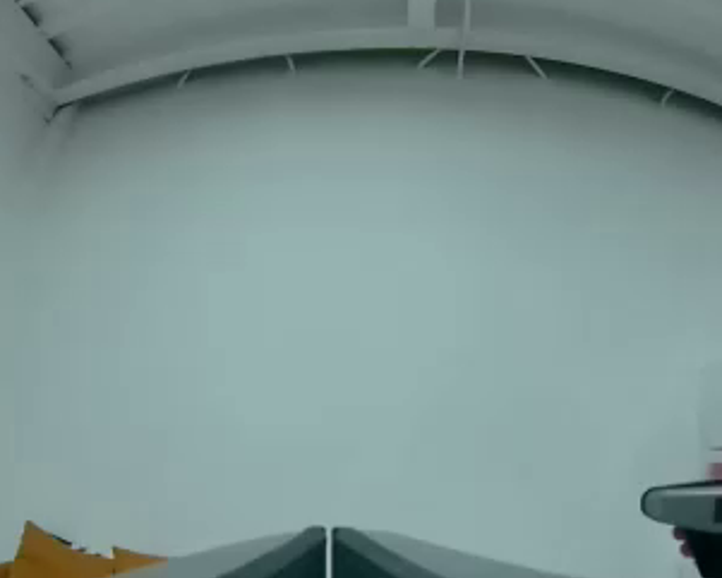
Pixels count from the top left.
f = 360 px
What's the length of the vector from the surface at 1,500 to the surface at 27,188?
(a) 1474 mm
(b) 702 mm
a
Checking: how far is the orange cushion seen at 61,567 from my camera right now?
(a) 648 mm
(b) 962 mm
a
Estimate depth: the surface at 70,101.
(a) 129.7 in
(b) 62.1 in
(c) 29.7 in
b
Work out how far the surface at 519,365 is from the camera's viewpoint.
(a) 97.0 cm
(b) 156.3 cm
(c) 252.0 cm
a
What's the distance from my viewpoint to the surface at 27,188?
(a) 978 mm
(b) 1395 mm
b
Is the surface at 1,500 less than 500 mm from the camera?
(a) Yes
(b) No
b
